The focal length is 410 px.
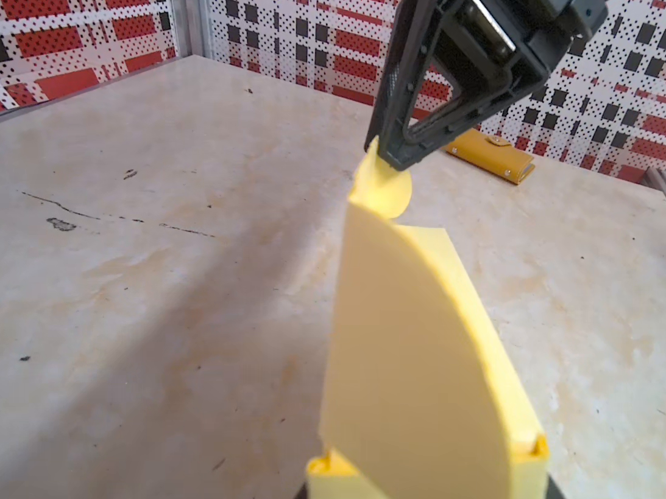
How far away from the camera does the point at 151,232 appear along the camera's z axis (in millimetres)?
350

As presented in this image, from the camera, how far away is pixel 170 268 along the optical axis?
0.322 meters

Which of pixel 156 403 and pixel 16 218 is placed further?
pixel 16 218

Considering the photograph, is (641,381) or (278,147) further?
(278,147)

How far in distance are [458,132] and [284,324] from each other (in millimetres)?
165

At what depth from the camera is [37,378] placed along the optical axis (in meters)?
0.253

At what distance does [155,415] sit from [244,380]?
44 mm

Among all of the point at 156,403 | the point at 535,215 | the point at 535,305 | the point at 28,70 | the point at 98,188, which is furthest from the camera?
the point at 28,70

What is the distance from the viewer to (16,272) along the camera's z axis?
1.019 feet

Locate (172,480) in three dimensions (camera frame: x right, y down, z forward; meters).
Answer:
(-0.071, 0.101, 0.212)

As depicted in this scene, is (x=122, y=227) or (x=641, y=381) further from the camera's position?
(x=122, y=227)

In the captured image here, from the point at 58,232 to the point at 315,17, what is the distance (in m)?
0.454

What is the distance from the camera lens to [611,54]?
0.504m

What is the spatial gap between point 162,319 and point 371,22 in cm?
50.1

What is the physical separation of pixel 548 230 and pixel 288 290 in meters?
0.273

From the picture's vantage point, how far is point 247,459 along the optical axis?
0.218 m

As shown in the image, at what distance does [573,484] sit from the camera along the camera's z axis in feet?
0.668

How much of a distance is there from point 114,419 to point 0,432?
4.4 centimetres

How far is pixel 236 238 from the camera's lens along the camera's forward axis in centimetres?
35.0

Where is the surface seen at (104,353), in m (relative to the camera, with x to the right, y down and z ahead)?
(-0.123, 0.055, 0.266)

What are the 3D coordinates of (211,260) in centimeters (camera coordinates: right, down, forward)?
(-8.3, 0.8, 33.0)

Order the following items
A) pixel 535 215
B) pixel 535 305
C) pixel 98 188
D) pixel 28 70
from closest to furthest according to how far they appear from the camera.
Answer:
pixel 535 305 < pixel 98 188 < pixel 535 215 < pixel 28 70

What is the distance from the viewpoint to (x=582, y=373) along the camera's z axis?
0.260 metres
